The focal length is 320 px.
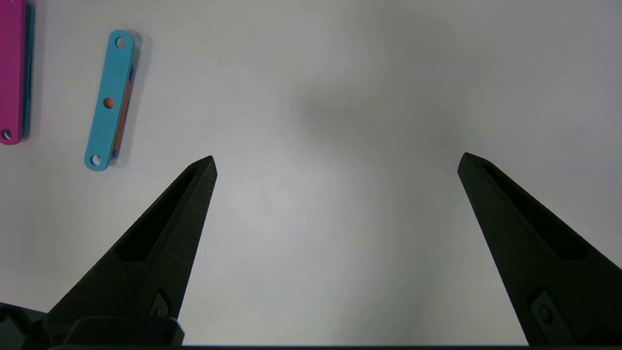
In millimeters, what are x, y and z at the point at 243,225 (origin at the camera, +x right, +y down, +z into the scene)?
(-64, 42, 289)

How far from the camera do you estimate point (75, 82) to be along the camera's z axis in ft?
0.892

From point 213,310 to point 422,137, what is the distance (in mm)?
252

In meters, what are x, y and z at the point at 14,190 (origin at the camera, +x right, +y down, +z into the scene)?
(-0.273, 0.011, 0.287)

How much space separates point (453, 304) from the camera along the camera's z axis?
0.298 metres

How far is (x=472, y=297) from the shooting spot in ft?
0.975

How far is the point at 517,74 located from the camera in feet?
0.885

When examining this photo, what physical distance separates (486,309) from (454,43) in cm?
24.6

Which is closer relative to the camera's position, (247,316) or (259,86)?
(259,86)

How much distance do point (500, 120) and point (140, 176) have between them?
1.058 feet

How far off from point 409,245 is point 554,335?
0.220 metres

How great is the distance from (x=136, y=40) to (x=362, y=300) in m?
0.305

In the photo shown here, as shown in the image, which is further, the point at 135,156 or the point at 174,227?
the point at 135,156

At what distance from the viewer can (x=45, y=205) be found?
0.947ft

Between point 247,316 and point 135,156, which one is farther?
point 247,316

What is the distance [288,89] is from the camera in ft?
0.891

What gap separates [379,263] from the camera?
0.293m

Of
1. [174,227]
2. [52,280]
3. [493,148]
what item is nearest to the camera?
[174,227]

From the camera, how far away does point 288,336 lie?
305 mm

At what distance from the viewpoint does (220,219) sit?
288 mm

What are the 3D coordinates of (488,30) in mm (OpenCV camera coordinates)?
(147, -125, 265)

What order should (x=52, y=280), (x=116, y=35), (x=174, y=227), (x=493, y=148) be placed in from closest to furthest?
1. (x=174, y=227)
2. (x=116, y=35)
3. (x=493, y=148)
4. (x=52, y=280)

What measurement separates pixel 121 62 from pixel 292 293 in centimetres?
24.8
